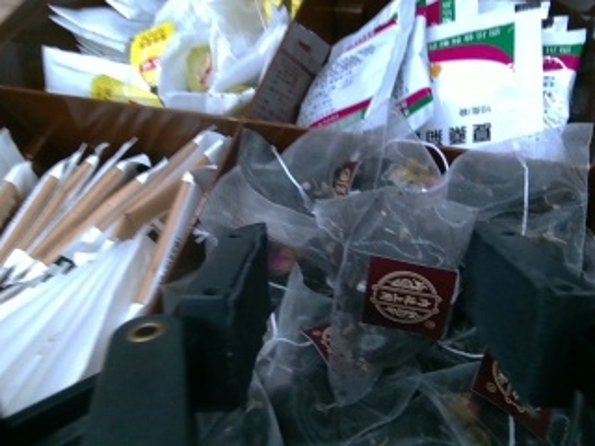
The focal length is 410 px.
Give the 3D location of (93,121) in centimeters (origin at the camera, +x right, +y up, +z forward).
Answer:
(-8.6, 4.3, 17.9)

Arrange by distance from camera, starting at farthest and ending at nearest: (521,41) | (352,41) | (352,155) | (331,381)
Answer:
(352,41), (521,41), (352,155), (331,381)

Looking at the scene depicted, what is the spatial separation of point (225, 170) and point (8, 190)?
93 mm

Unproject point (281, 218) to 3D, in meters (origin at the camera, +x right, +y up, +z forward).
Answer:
(-0.005, 0.001, 0.128)

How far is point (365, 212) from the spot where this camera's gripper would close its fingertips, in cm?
1.3

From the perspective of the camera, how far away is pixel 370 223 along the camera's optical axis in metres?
0.12

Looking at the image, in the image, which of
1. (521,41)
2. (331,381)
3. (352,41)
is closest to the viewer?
(331,381)

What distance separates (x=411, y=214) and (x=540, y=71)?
0.09m

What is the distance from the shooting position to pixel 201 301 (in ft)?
0.23

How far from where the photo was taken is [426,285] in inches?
3.61

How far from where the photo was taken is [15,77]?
0.634 feet

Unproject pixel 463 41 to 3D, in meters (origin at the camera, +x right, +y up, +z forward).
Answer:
(0.070, 0.076, 0.163)

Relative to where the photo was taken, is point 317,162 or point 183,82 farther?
point 183,82

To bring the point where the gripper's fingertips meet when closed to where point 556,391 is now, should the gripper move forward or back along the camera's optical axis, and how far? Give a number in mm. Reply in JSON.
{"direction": "back", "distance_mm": 47}

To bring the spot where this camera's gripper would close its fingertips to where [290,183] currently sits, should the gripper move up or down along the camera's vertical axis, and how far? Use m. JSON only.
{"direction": "up", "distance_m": 0.019}

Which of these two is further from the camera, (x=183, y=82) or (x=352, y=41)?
(x=352, y=41)

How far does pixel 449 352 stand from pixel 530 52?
0.12 m

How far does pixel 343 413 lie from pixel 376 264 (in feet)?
0.15

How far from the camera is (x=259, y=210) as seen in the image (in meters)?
0.13

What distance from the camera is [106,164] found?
0.18 meters

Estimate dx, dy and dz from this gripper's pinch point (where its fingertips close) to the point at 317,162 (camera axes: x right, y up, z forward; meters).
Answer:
(-0.012, 0.027, 0.024)

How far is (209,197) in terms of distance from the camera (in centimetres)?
12.6

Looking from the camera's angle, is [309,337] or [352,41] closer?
[309,337]

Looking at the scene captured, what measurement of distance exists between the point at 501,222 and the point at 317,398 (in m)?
0.07

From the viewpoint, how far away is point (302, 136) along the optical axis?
0.462ft

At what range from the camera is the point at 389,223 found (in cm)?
11.3

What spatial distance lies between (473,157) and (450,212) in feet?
0.09
